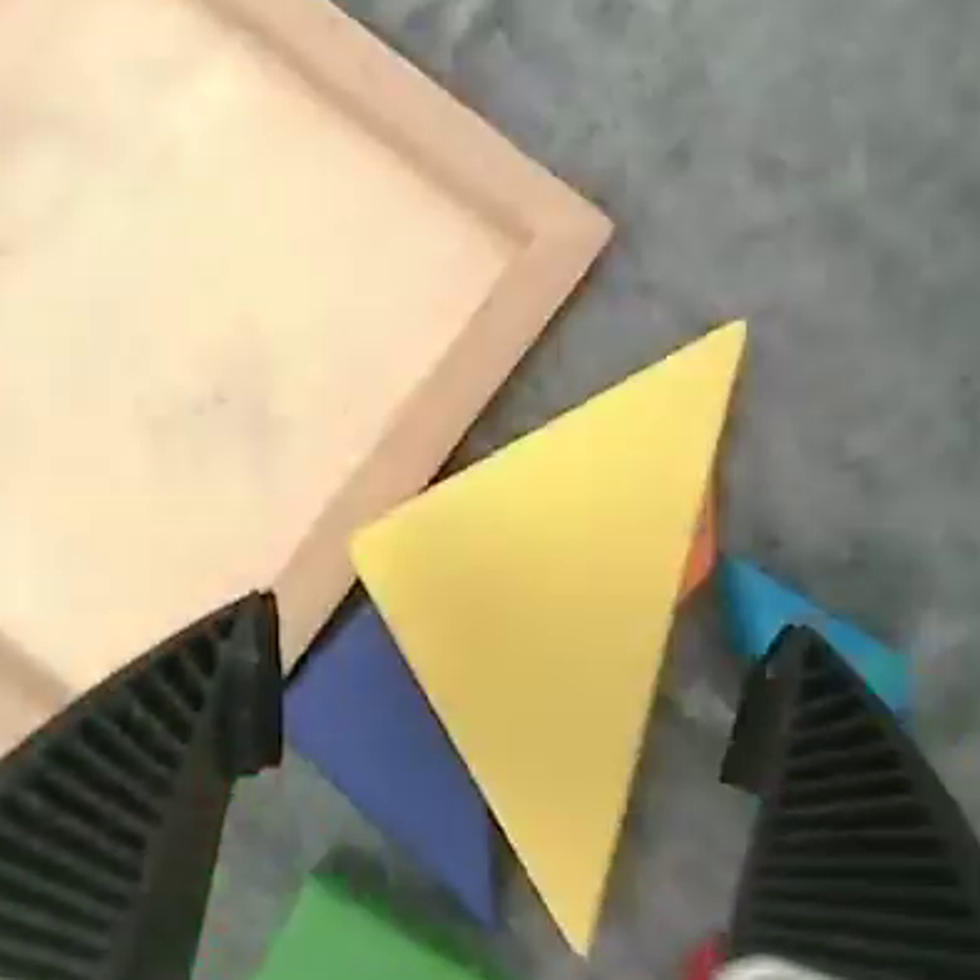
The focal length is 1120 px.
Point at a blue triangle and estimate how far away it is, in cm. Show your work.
Position in the image: (361, 722)
Endpoints: (316, 646), (460, 901)
Apparent size = √((460 − 316)² + (901 − 646)²) = 293 px
Actual size ≈ 4.4 cm
Distance = focal length × actual size ÷ apparent size = 1120 × 4.4 ÷ 293 = 16.8 cm
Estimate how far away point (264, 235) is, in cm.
18.0
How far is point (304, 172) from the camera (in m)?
0.181
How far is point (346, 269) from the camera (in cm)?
18.1
